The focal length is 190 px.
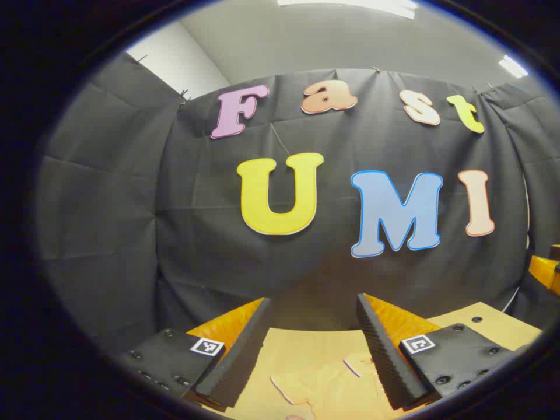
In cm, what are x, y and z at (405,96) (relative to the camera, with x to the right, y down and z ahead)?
(51.0, -57.8, 52.7)

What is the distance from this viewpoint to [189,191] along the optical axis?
754 millimetres

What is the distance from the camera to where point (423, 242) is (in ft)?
1.676

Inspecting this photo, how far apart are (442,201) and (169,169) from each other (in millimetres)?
1204

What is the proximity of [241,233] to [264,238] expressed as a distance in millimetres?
95

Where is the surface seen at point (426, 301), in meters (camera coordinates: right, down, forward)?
(0.561, 0.418, 0.481)

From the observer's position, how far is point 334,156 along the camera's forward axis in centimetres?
63.7

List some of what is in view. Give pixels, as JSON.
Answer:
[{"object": "table", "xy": [494, 324]}, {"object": "black cloth wall", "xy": [115, 233]}, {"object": "shirt", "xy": [325, 380]}]

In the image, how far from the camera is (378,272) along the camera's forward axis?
0.548m

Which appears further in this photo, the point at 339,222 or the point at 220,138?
the point at 220,138

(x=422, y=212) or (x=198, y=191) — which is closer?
(x=422, y=212)

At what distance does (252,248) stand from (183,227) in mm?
344

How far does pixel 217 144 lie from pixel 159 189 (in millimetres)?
388

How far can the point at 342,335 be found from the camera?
0.526m

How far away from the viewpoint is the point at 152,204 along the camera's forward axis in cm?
78.6

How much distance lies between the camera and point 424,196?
522mm

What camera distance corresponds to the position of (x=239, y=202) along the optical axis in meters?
0.705
